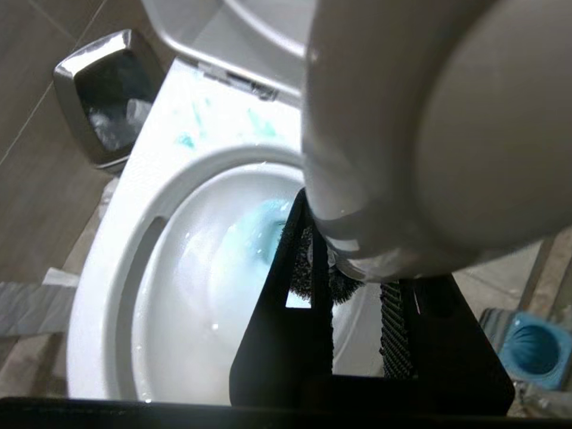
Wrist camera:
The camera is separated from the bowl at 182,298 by 56.7 centimetres.
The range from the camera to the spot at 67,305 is 83.0 centimetres.
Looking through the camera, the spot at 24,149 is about 69.9 centimetres away.
